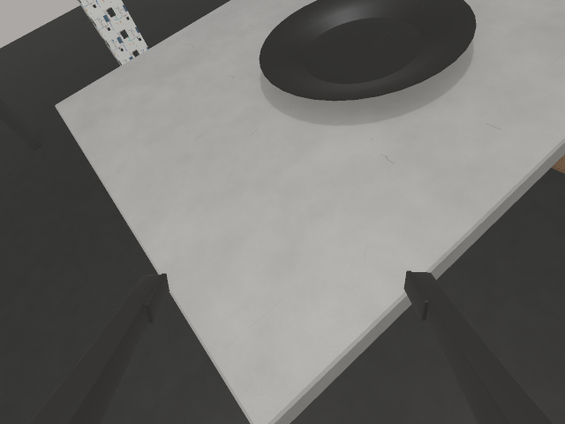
the plate located at (365,46) distance from lens: 15.4 in
depth reading for point (364,273): 9.4 in
point (515,282) depth: 43.1 in
camera-to-point (148,166) distance: 14.4 in
distance camera to point (485,79): 12.6 in
